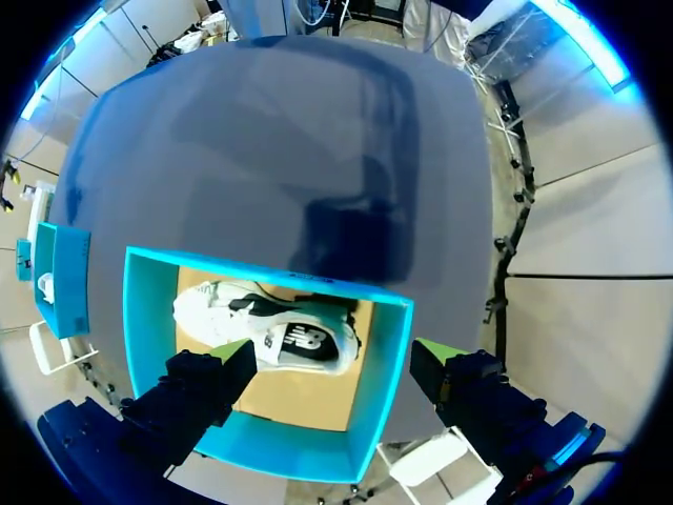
1. Depth estimate for point (x=237, y=255), please. In inches, please. Round it.
14 inches
2. Depth estimate for point (x=403, y=306), please. In inches, please. Round it.
9 inches
3. Depth estimate for point (x=262, y=164), please. In inches, please. Round it.
14 inches
